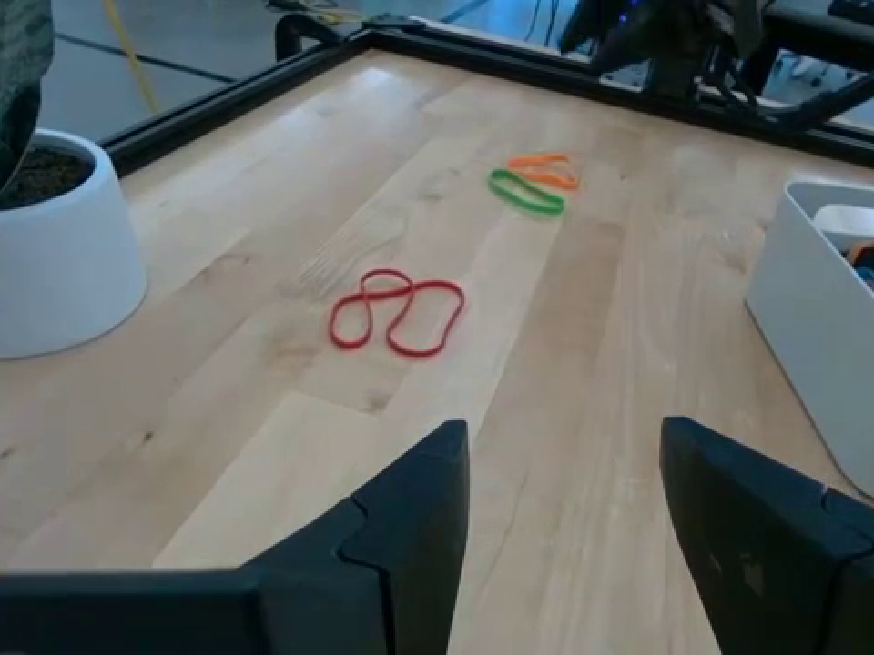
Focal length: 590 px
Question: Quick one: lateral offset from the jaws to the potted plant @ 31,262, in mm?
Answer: left 215 mm

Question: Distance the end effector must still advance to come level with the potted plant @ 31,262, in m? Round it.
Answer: 0.15 m

